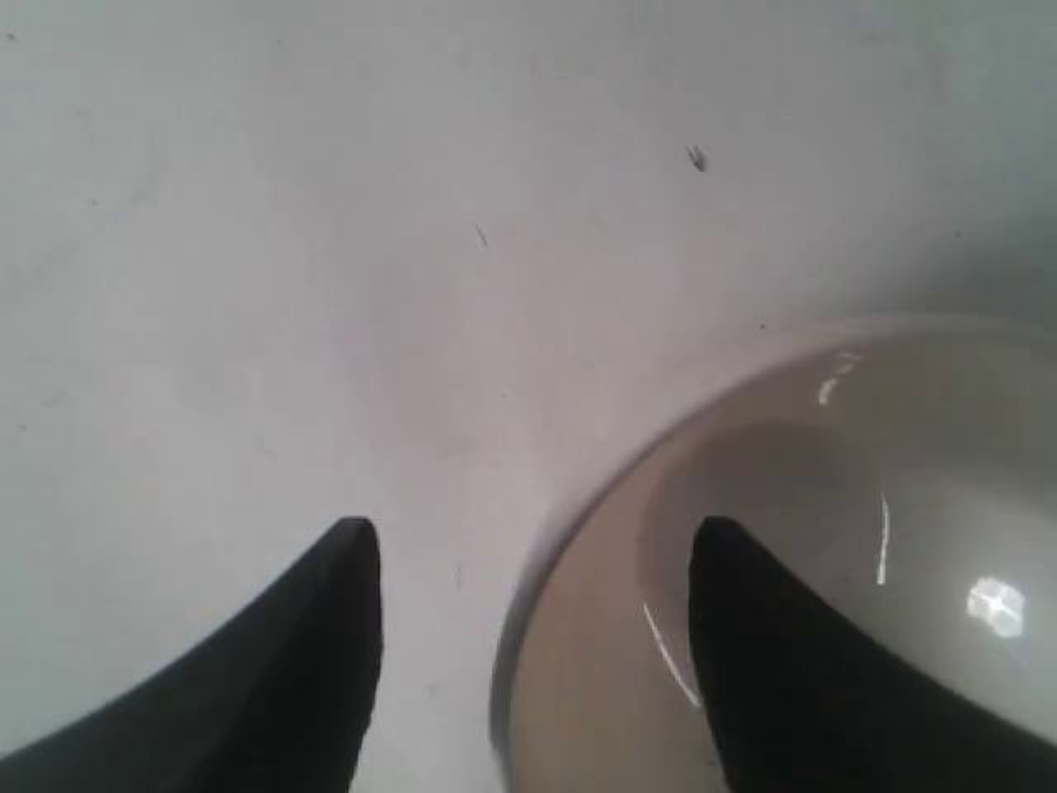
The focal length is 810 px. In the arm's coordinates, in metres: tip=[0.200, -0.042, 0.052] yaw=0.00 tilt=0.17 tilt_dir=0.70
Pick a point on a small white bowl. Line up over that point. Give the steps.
Small white bowl: at (826, 496)
Where the gripper would land: (508, 475)
Error right in the picture ≈ 0.063 m
Error up in the picture ≈ -0.005 m
Picture right, in the arm's axes = (cos(yaw), sin(yaw)) = (cos(0.00), sin(0.00)) = (1.000, 0.000)
Picture up, in the arm's axes = (-sin(yaw), cos(yaw)) = (0.000, 1.000)
Move = error right × picture right + error up × picture up = 0.063 × (1.000, 0.000) + (-0.005) × (0.000, 1.000) = (0.063, -0.005) m
Goal = tip + move = (0.200, -0.042) + (0.063, -0.005) = (0.263, -0.047) m
Distance to move = √(0.063² + (-0.005)²) = 0.063 m
Lined up to begin with (within 0.02 m)? 0.063 ≥ 0.02, so no
